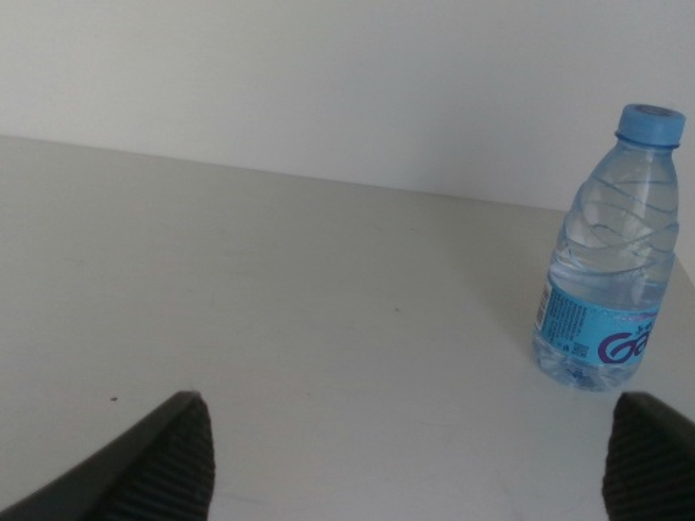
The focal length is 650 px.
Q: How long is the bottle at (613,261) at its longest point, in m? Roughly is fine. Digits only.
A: 0.16
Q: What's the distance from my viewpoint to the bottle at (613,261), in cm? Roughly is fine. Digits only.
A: 35
